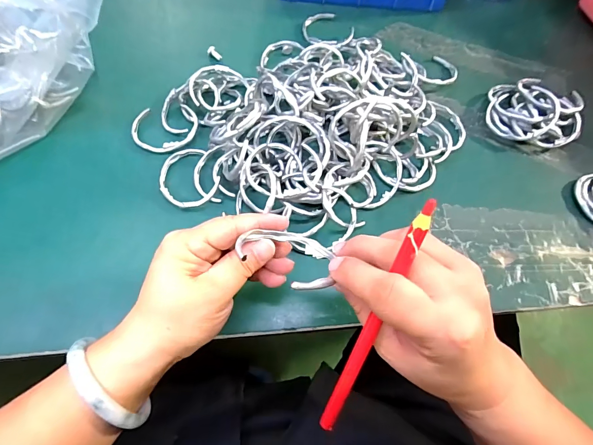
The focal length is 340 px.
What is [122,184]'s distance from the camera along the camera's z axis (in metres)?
0.336

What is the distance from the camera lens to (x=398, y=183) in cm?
33.1

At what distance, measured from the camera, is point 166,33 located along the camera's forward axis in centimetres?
43.4

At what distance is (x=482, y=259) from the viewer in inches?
12.33

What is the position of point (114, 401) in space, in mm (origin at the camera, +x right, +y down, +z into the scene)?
(-107, 105, 202)

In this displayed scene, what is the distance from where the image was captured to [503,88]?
0.388 meters

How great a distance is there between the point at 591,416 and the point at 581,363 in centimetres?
13.2

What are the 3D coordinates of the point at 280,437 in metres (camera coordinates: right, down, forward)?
(-0.012, 0.160, 0.255)

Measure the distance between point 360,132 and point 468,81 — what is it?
202 mm

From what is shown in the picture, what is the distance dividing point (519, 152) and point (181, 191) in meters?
0.353

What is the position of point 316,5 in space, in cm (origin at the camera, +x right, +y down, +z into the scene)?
(2.6, -28.4, 45.0)

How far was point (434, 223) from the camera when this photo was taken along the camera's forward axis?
33.2cm

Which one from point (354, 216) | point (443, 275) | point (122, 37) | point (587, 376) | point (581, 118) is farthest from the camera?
point (587, 376)

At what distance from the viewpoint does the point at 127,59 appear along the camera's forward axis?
1.337 ft

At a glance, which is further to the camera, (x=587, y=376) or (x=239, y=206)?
(x=587, y=376)

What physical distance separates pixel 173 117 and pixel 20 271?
0.666ft

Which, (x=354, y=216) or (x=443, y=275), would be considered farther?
(x=354, y=216)

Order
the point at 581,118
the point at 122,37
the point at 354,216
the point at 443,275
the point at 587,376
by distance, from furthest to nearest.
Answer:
the point at 587,376, the point at 122,37, the point at 581,118, the point at 354,216, the point at 443,275

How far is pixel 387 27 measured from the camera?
0.444 m

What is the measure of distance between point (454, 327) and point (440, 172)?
0.224m

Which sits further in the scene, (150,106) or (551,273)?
(150,106)

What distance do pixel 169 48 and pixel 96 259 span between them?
27.2 cm

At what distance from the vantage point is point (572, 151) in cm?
36.5
